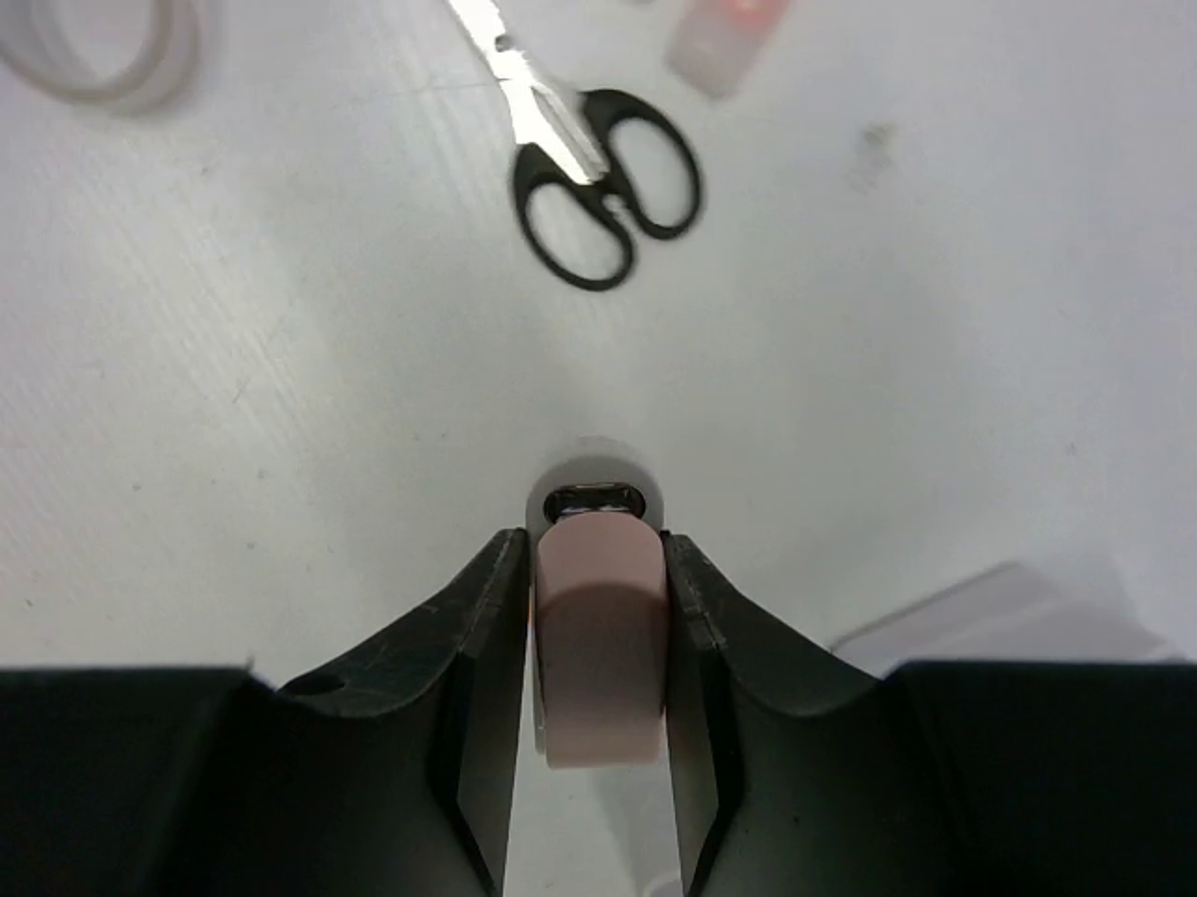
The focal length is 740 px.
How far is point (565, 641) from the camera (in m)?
0.12
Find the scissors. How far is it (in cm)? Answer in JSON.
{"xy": [563, 126], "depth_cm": 22.7}
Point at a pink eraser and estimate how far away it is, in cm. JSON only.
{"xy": [601, 561], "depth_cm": 11.8}
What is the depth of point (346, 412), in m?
0.24
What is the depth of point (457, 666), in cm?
7.9
